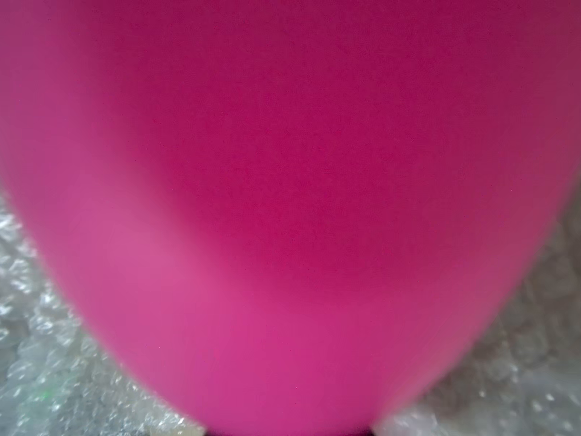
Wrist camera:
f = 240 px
<question>Check: pixel column 508, row 343 nearer than 4 cm to camera? Yes or no?</question>
<answer>No.</answer>
<question>Estimate the camera's range to pixel column 571, row 220. [centimetres]</question>
<answer>Approximately 6.5 cm.</answer>
<question>Compute the depth of pixel column 506, row 306 in camera coordinates. [centimetres]</question>
<answer>Approximately 7.5 cm.</answer>
<question>Depth reading at pixel column 506, row 282? [centimetres]</question>
<answer>Approximately 7.4 cm.</answer>
<question>How far back from the lens is pixel column 223, row 394? [centimetres]</question>
<answer>Approximately 9.3 cm.</answer>
<question>does pixel column 478, row 350 exceed 5 cm in distance from the camera
Yes or no?</question>
<answer>Yes.</answer>
